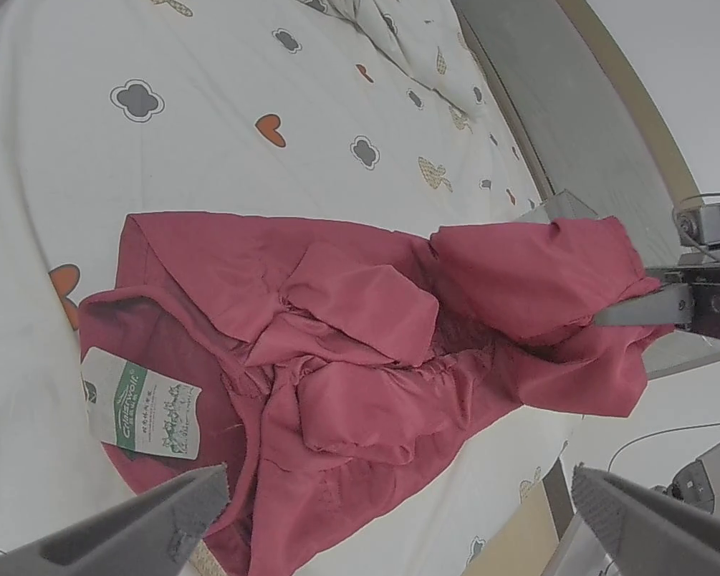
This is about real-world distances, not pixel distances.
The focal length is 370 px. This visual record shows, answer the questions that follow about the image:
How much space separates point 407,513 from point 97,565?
336mm

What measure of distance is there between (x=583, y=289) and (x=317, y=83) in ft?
1.379

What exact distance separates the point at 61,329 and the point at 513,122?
4.043 feet

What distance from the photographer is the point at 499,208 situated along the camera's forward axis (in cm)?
73.0

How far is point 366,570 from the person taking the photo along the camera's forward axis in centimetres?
27.3

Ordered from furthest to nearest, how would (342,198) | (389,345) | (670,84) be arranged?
(670,84) > (342,198) > (389,345)

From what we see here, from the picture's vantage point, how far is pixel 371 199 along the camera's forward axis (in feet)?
1.492

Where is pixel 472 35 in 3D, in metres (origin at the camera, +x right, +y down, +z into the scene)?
(0.385, -0.905, 1.135)

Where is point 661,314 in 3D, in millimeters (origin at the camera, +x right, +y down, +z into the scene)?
(206, 18, 207)

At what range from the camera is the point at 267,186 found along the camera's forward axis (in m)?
0.351

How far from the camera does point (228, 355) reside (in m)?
0.241

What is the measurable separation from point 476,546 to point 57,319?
1.511 ft

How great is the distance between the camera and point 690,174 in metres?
0.801

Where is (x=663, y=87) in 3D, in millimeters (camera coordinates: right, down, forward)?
(918, -624, 835)

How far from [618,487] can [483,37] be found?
1432mm

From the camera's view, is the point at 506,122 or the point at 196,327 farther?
the point at 506,122

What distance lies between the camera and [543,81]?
3.214 feet

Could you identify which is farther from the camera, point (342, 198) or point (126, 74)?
point (342, 198)

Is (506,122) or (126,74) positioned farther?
(506,122)

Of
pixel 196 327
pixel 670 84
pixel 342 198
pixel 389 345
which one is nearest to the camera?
pixel 196 327

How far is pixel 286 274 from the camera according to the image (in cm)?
31.2

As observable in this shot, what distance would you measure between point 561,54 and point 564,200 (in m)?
0.690

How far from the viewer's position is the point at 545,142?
1.005 m
